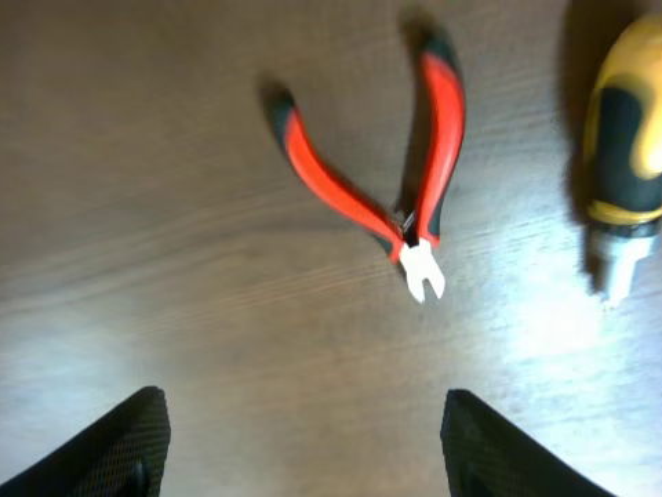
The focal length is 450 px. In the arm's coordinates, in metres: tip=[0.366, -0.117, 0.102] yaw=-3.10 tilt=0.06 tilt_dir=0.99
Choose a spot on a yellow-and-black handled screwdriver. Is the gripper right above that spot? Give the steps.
Yellow-and-black handled screwdriver: at (643, 118)
Spot straight below the gripper: (314, 210)
Error right in the image ≈ 0.105 m
Error up in the image ≈ 0.048 m
Image right, in the arm's axes = (cos(yaw), sin(yaw)) = (cos(-3.10), sin(-3.10)) = (-0.999, -0.042)
Image up, in the arm's axes = (-sin(yaw), cos(yaw)) = (0.042, -0.999)
Move = error right × image right + error up × image up = 0.105 × (-0.999, -0.042) + 0.048 × (0.042, -0.999) = (-0.103, -0.052) m
Target = tip + move = (0.366, -0.117) + (-0.103, -0.052) = (0.263, -0.169) m
Length of the move = √((-0.103)² + (-0.052)²) = 0.115 m
Lined up (within 0.02 m)? 0.115 ≥ 0.02, so no
